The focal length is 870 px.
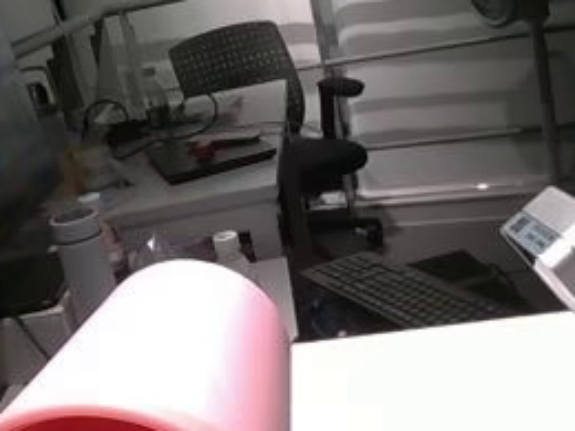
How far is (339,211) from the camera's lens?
3.235 metres

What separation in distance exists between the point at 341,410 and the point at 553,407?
0.150 metres

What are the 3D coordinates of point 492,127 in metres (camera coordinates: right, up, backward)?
(0.725, 0.314, -3.143)

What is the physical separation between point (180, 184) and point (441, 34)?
1691 millimetres

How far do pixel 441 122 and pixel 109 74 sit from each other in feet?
4.075

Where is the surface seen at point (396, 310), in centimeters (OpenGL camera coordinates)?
(15.2, -13.4, -122.8)

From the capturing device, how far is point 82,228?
1.105 meters

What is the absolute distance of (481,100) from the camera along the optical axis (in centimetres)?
311.7

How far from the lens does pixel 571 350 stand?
2.198 ft

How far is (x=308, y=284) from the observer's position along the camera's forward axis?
1376 millimetres

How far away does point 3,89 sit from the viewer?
4.504 ft

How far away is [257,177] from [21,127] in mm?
423

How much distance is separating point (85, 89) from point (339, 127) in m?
0.915

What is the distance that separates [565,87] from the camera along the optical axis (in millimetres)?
3080

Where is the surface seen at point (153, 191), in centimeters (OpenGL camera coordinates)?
(-25.2, 4.5, -161.7)

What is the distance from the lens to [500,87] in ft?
10.140

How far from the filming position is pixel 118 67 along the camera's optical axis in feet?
10.637
